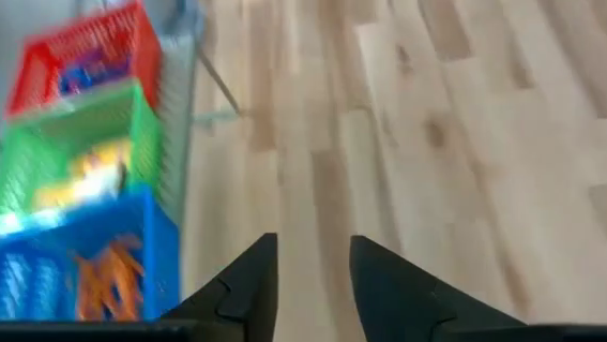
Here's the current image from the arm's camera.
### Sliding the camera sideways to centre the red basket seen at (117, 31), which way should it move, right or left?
Left.

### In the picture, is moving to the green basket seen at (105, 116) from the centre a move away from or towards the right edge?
Away from.

